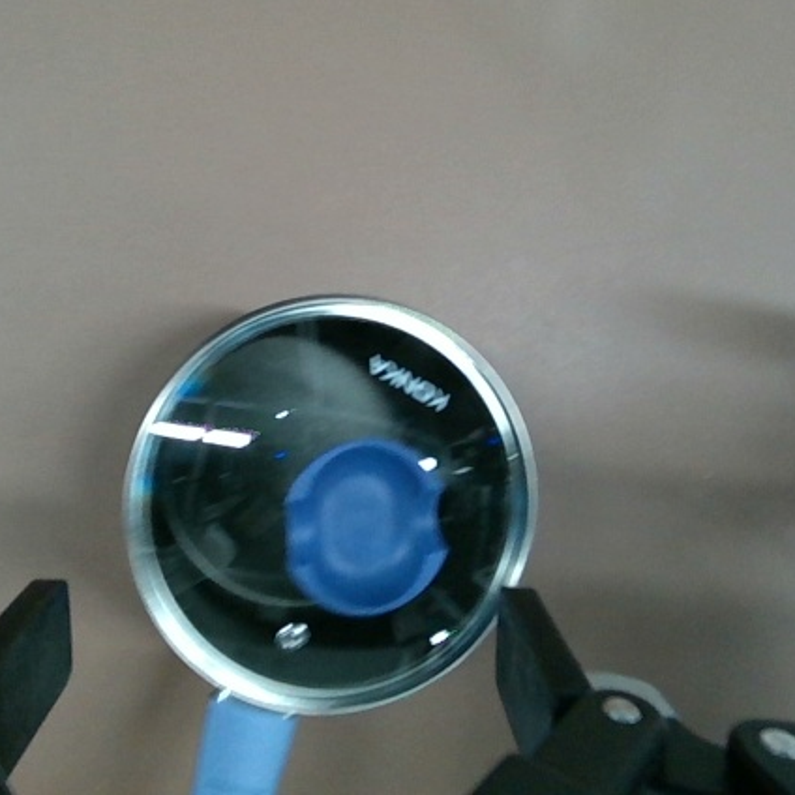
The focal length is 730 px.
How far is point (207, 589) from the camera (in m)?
0.298
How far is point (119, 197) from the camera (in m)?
0.370
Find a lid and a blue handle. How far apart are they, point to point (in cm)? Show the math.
Lid: pixel (329, 531), depth: about 25.5 cm
Blue handle: pixel (240, 760), depth: about 29.9 cm
Offset in the image plane: about 11.2 cm
Depth offset = 29.9 - 25.5 = 4.4 cm
Distance = sqrt(offset in the image plane^2 + depth offset^2) = sqrt(11.2^2 + 4.4^2) = 12.0 cm
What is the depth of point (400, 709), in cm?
39.5
